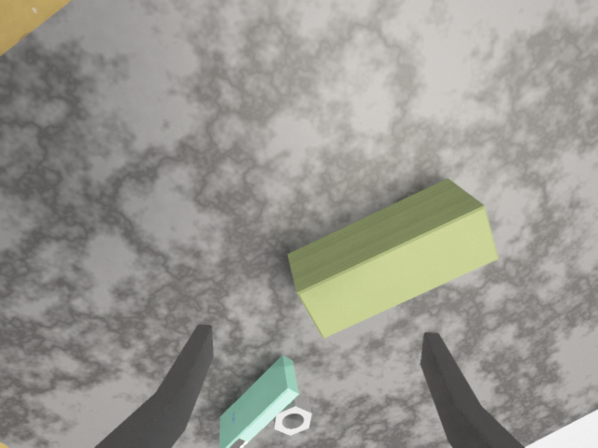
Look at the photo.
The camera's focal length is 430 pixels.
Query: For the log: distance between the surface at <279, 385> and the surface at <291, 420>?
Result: 44 millimetres
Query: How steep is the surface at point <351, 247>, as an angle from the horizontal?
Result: 90 degrees
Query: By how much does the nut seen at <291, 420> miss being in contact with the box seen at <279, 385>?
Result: 10 millimetres
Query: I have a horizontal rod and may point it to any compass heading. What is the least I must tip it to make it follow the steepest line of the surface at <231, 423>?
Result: 90 degrees
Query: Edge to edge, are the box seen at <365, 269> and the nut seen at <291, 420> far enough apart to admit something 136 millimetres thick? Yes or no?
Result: no
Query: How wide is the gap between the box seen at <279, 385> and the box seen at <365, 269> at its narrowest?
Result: 39 millimetres
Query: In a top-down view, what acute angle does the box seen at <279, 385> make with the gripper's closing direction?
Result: 49 degrees
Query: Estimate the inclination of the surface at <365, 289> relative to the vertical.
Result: 90 degrees
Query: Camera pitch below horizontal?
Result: 63 degrees
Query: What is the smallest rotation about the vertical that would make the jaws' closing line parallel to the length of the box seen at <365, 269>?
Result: 25 degrees
